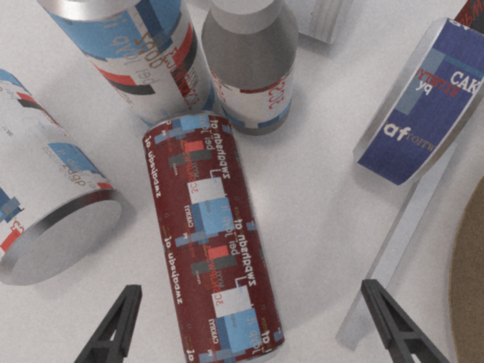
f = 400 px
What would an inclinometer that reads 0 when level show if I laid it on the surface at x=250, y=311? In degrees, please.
approximately 32 degrees

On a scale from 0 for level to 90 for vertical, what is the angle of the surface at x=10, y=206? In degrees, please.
approximately 4 degrees

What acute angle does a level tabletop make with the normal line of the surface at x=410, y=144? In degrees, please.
approximately 40 degrees

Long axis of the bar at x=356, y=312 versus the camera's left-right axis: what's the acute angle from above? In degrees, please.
approximately 60 degrees

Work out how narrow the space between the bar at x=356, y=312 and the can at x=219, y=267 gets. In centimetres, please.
approximately 3.1 cm

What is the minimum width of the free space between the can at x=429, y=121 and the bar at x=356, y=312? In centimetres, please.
approximately 0.6 cm

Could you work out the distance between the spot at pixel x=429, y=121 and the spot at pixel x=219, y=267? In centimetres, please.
approximately 11.7 cm

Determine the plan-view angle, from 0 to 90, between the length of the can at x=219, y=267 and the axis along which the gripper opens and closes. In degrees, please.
approximately 77 degrees

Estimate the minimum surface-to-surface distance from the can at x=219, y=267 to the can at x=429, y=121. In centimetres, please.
approximately 6.2 cm

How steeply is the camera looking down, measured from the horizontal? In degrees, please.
approximately 77 degrees

